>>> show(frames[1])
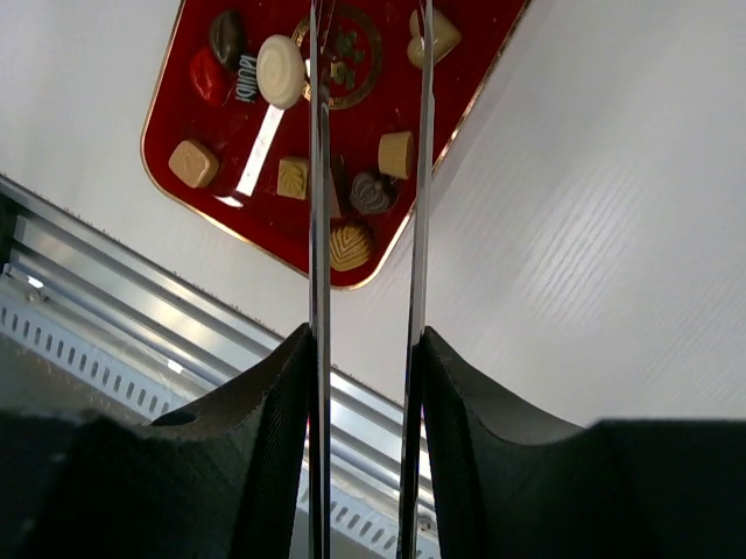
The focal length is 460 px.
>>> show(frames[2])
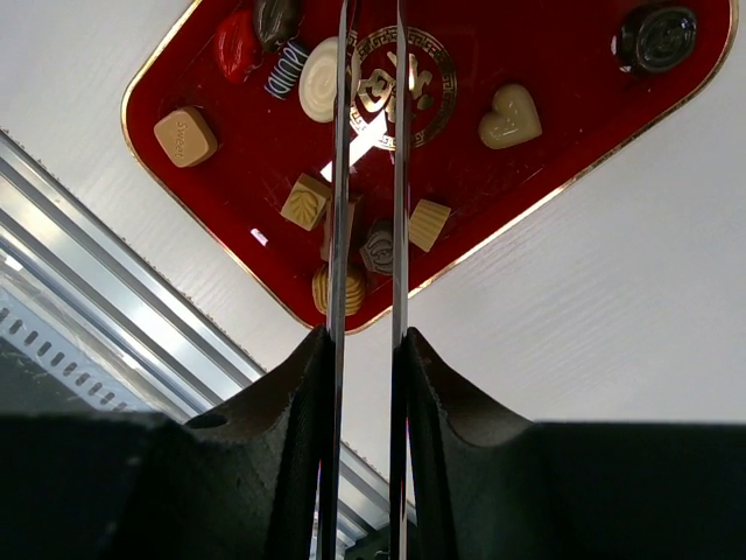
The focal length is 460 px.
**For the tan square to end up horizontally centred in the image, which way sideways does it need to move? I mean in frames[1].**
right

